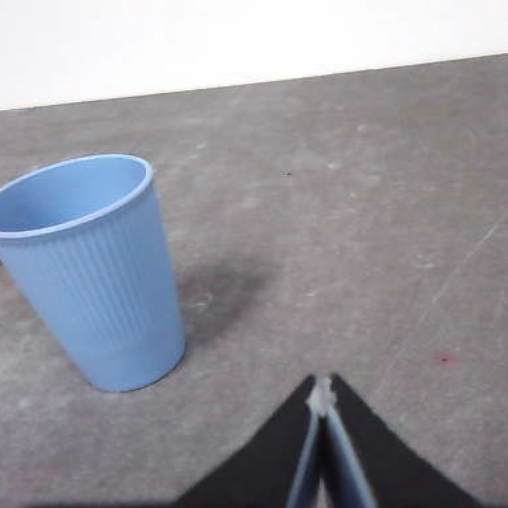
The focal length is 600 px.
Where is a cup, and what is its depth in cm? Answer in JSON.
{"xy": [89, 269], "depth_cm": 26.7}
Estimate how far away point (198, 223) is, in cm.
46.6
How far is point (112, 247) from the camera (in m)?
0.27
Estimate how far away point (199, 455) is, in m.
0.27
